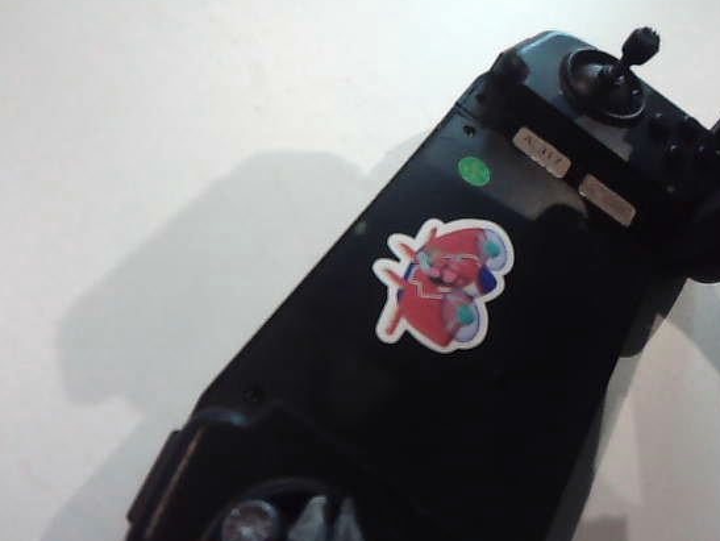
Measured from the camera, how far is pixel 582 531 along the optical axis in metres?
0.162

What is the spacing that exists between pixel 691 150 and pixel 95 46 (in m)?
0.183

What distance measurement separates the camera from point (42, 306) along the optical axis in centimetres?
14.2

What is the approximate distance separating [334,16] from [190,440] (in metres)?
0.169

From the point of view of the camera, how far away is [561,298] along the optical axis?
0.506 ft

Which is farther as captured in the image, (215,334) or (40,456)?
(215,334)

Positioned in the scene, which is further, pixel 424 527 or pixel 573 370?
pixel 573 370

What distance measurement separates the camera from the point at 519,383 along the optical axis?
0.452 feet

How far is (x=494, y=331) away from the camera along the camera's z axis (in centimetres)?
14.3

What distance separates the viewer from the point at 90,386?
0.138m

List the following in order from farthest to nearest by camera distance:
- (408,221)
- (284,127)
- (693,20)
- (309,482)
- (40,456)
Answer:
1. (693,20)
2. (284,127)
3. (408,221)
4. (40,456)
5. (309,482)

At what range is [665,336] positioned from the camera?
0.204 m

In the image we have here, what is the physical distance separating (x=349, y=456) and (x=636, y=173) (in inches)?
4.88

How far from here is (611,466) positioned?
0.571 feet

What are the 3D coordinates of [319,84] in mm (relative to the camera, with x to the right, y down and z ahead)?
(-14, -62, 203)

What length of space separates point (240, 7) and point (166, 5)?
0.94 inches

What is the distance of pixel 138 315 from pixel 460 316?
0.078 metres

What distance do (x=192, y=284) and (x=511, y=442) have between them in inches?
3.46

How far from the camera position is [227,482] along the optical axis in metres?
0.103

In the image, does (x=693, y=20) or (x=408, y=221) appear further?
(x=693, y=20)

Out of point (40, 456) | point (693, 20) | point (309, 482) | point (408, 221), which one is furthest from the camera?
point (693, 20)

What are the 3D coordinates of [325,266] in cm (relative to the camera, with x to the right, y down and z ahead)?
(-0.8, -0.1, 14.0)

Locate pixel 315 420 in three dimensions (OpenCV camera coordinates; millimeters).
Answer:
(-9, 30, 118)
